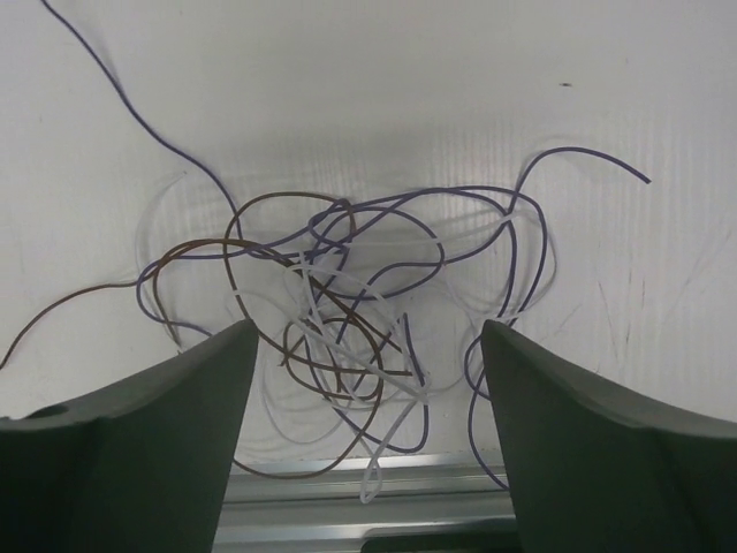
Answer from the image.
1. How far away does point x=184, y=55 sit from the point where this was shot?
0.219 m
2. Work out which of point x=531, y=461 and point x=652, y=214 is closer to the camera.
point x=531, y=461
3. From the camera's point of view, which is nearer: point x=217, y=351 or point x=9, y=188?
point x=217, y=351
4. Along the viewing direction, how far away is point x=371, y=206?
0.223 m
5. how far between point x=652, y=214 and point x=641, y=515
0.190 m
6. what is distance of point x=641, y=515 to the camera
0.065 m
